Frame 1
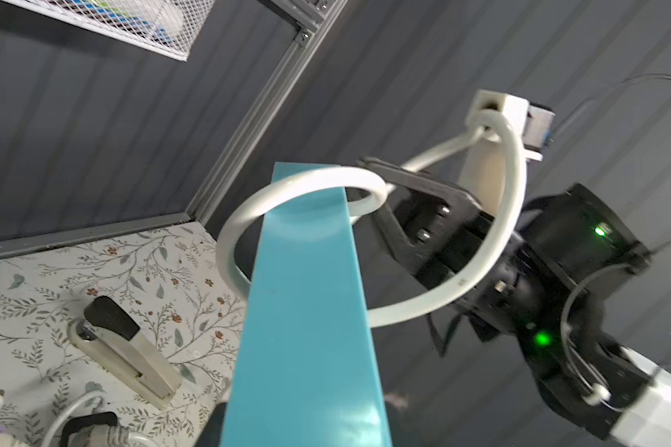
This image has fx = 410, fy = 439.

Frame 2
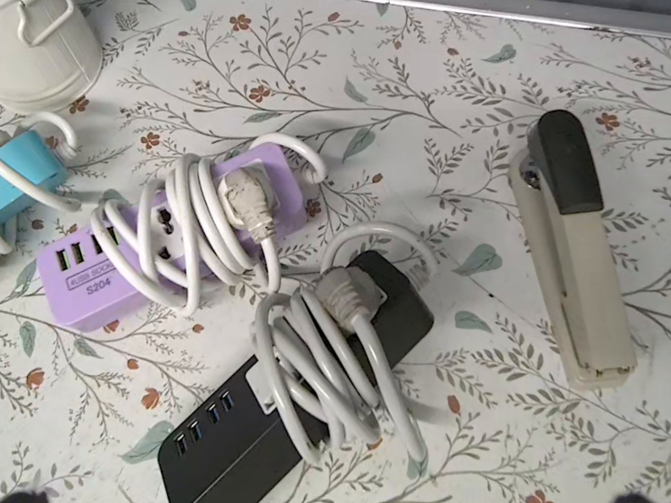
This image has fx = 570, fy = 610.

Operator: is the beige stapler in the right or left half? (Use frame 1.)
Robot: left
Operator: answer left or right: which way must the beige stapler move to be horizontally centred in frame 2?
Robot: left
